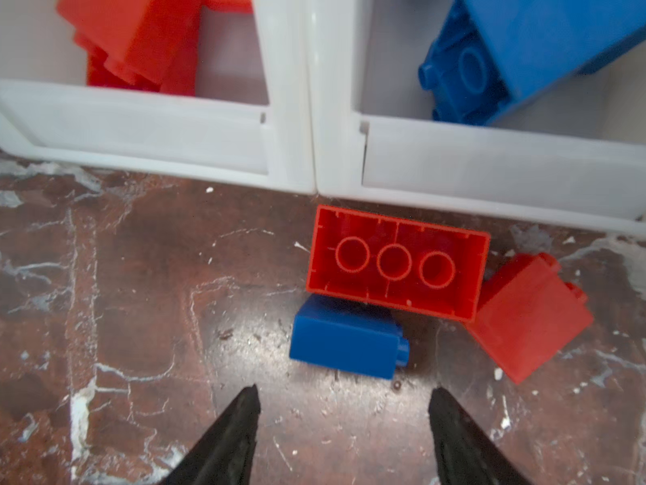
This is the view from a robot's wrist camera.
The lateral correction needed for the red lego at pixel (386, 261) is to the right.
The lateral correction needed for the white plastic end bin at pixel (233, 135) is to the left.
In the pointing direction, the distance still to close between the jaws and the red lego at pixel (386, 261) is 3.1 cm.
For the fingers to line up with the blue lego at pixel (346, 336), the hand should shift 0.3 cm to the right.
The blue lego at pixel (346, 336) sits 9.7 cm from the camera.
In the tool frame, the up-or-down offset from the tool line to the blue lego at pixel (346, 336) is 1.6 cm up.
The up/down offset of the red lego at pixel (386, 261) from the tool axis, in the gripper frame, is 3.3 cm up.
